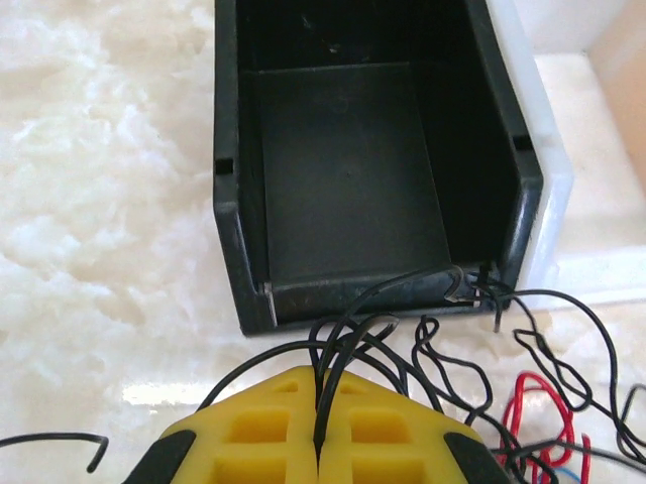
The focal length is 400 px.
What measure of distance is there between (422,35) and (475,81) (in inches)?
3.21

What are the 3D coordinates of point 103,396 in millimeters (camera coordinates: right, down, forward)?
(-104, 74, 192)

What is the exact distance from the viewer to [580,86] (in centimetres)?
25.3

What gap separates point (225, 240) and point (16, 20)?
10.23 inches

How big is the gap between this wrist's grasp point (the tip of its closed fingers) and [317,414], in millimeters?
25

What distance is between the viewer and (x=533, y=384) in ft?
0.642

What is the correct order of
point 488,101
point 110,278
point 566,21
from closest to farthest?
point 488,101 < point 110,278 < point 566,21

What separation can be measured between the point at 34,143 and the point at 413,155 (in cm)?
22.8

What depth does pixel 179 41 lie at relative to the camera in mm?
264

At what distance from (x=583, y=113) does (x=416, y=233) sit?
0.139 meters

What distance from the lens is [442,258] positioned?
0.701 feet

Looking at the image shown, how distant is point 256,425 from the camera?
0.240ft

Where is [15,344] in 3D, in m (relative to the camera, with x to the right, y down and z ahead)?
(-0.153, 0.050, 0.200)

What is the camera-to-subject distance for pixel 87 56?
10.23 inches

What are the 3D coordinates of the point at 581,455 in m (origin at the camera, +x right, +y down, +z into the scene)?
(0.125, 0.099, 0.185)

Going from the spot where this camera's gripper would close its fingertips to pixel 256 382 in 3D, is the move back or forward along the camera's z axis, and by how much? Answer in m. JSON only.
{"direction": "forward", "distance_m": 0.101}

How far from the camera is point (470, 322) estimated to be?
20.6 centimetres

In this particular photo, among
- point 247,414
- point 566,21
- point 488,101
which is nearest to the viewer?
point 247,414

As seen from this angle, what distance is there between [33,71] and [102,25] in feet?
0.178

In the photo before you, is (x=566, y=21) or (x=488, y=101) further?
(x=566, y=21)

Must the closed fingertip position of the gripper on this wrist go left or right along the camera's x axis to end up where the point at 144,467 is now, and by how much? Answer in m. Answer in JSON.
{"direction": "left", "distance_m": 0.025}

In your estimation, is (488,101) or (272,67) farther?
(272,67)

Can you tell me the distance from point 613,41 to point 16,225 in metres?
0.369

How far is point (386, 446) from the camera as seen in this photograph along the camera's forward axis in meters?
0.061

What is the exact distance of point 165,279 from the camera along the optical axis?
0.211 metres

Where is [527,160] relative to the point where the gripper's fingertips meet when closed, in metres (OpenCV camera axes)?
(0.078, -0.066, 0.053)
